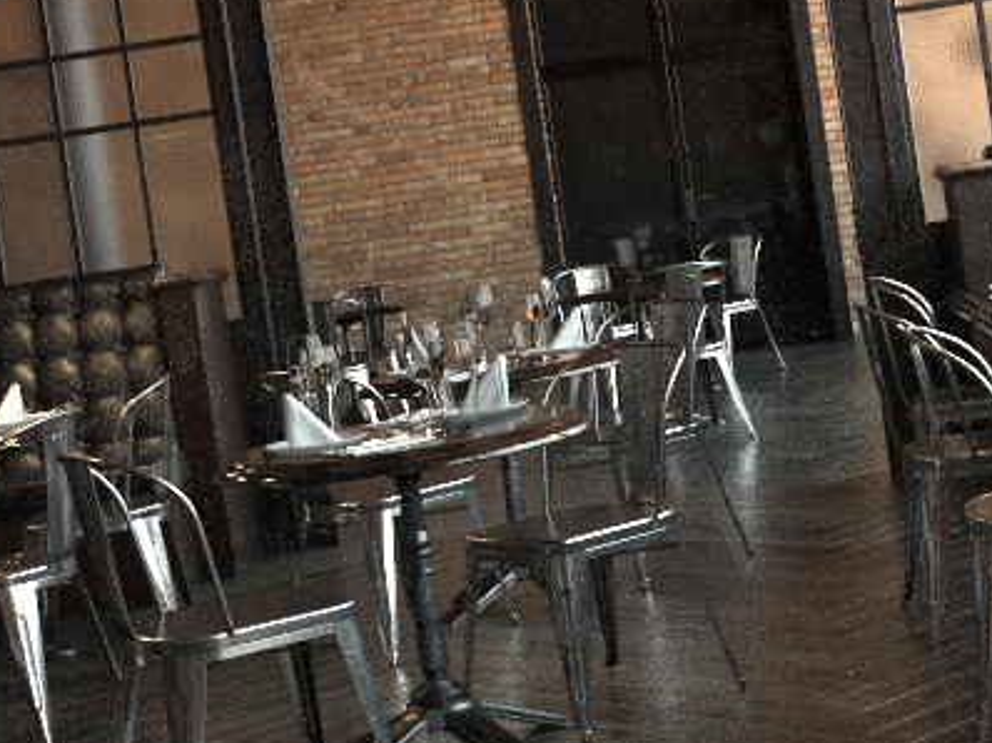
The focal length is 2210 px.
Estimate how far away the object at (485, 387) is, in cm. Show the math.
Edges: (447, 408), (515, 407)
True span ≈ 16.1 cm
Span in pixels = √((515 - 447)² + (408 - 407)²) = 68 px
Distance from the camera = focal length × true span / span in pixels = 2210 × 16.1 / 68 = 523.2 cm
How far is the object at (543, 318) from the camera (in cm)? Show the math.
Edges: (540, 276), (546, 350)
True span ≈ 22.3 cm
Span in pixels = √((546 - 540)² + (350 - 276)²) = 74 px
Distance from the camera = focal length × true span / span in pixels = 2210 × 22.3 / 74 = 666.0 cm
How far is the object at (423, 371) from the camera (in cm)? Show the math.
Edges: (415, 325), (429, 425)
True span ≈ 22.4 cm
Span in pixels = √((429 - 415)² + (425 - 325)²) = 101 px
Distance from the camera = focal length × true span / span in pixels = 2210 × 22.4 / 101 = 490.1 cm
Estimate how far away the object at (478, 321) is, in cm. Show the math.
Edges: (480, 281), (480, 361)
True span ≈ 25.4 cm
Span in pixels = 361 - 281 = 80 px
Distance from the camera = focal length × true span / span in pixels = 2210 × 25.4 / 80 = 701.7 cm
